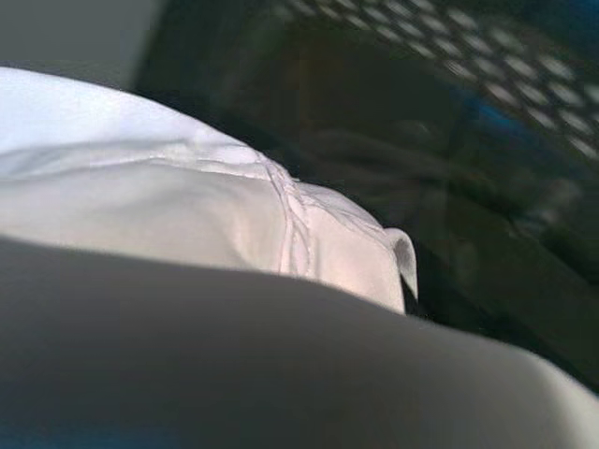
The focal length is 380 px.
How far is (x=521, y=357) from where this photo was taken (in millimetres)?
83

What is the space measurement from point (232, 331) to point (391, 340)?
0.033 meters

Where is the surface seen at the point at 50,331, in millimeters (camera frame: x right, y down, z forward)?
(-44, 20, 67)

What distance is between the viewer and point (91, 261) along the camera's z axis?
0.256 ft

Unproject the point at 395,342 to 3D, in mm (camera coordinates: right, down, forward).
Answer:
(20, 26, 79)

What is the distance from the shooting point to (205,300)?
7.9 centimetres

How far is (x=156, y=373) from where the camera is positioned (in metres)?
0.069

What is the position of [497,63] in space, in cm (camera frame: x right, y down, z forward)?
(9.7, -7.7, 18.7)

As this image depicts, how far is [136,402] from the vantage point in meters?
0.063

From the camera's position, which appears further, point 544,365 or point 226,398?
point 544,365

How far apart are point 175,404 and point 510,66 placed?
0.666ft

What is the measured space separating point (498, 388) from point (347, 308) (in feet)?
0.109

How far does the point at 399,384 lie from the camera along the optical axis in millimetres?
74

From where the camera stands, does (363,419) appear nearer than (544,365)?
Yes

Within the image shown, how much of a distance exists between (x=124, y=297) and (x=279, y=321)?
0.103ft

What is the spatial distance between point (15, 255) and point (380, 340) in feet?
0.245

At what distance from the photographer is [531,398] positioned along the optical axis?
0.072 meters

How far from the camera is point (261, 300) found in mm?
82

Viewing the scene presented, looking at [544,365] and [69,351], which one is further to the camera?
[544,365]

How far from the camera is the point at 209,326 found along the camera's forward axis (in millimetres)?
77
